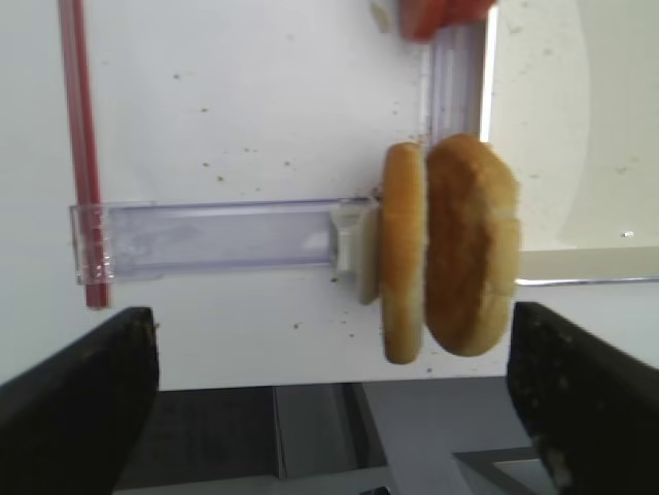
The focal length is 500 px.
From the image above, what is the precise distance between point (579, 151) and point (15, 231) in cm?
27.7

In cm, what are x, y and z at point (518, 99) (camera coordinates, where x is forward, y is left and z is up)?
(24.4, -9.0, 6.0)

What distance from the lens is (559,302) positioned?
0.268 meters

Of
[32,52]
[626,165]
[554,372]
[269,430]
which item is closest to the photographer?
[554,372]

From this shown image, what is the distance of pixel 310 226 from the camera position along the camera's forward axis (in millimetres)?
253

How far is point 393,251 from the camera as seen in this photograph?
171 mm

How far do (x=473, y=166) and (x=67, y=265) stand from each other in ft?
0.650

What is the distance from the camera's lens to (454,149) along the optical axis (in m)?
0.196

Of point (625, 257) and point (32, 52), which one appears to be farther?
point (625, 257)

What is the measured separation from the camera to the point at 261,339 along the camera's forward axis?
26.5 centimetres

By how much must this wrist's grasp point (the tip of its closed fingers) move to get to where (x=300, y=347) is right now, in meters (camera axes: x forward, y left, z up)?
(0.146, 0.017, -0.037)

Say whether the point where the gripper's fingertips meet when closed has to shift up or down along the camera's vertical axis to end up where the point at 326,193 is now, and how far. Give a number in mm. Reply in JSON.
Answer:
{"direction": "up", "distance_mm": 43}

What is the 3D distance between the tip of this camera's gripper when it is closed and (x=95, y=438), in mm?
53

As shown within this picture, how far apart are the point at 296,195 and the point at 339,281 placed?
50mm

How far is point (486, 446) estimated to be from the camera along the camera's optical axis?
0.502m

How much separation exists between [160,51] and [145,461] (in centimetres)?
106.4

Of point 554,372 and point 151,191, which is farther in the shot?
point 151,191

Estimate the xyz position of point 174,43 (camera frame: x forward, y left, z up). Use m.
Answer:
(0.233, 0.072, 0.082)

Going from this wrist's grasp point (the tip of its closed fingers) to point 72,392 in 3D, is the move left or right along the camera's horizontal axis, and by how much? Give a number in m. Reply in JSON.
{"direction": "left", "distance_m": 0.044}

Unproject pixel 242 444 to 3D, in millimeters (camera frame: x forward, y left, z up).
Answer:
(1067, 185, -464)

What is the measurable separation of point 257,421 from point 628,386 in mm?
1068

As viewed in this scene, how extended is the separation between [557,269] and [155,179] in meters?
0.199

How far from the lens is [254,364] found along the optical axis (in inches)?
10.52

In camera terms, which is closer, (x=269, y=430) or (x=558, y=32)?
(x=558, y=32)

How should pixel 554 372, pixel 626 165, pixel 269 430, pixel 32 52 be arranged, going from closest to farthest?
pixel 554 372
pixel 32 52
pixel 626 165
pixel 269 430

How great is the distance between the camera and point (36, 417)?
0.075m

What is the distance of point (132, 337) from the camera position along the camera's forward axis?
0.107 metres
